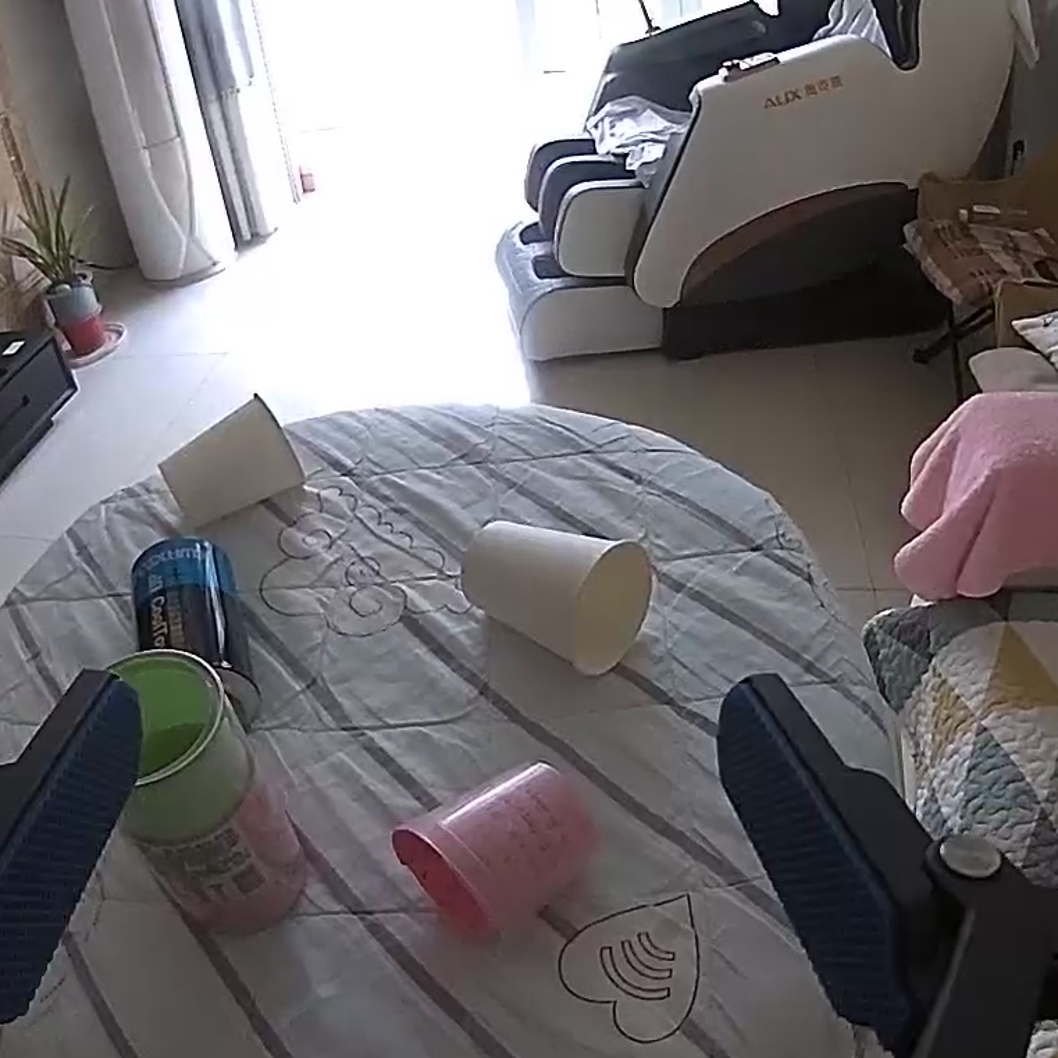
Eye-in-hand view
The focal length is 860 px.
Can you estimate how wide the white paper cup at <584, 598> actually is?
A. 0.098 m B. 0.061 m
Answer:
B
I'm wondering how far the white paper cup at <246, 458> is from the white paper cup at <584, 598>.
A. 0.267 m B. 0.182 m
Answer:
A
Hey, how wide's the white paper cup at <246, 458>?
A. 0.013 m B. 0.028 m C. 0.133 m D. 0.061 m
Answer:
D
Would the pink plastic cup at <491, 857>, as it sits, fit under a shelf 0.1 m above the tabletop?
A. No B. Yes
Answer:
B
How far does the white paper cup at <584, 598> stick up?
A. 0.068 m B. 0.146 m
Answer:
A
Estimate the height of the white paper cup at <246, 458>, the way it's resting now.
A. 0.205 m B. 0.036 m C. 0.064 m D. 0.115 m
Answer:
C
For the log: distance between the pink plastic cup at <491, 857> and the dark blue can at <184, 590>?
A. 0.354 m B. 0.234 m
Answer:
B
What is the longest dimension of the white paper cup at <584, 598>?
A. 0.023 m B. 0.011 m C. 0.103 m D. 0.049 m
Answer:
C
